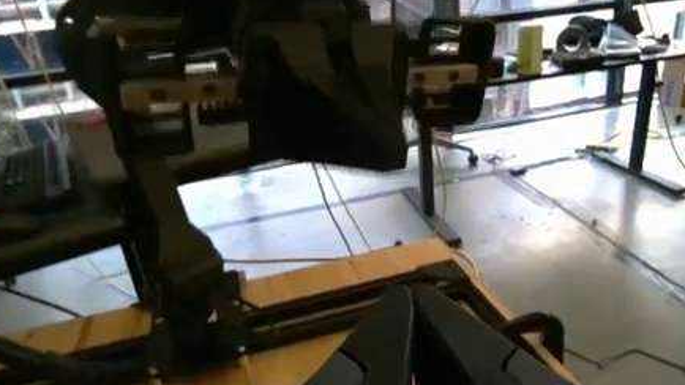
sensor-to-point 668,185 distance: 2.82 m
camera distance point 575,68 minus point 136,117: 2.13 m
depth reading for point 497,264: 2.32 m
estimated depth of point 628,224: 2.52 m
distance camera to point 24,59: 3.19 m
